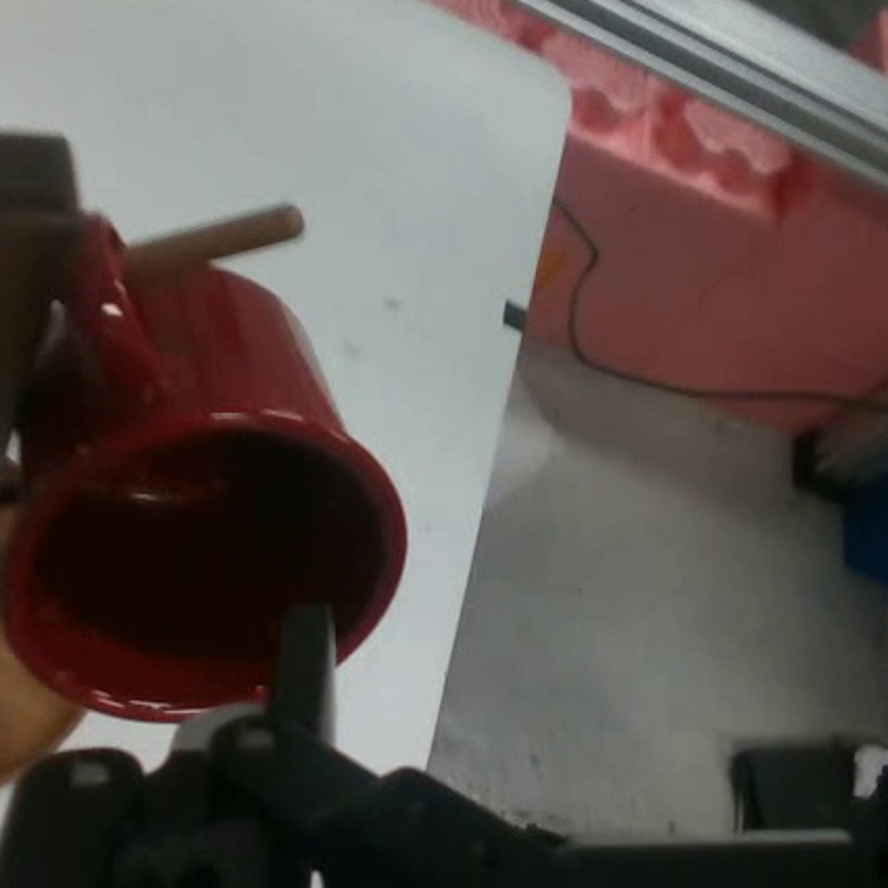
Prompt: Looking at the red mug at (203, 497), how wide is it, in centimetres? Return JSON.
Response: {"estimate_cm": 10.3}

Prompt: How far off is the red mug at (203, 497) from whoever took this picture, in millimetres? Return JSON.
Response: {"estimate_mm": 403}

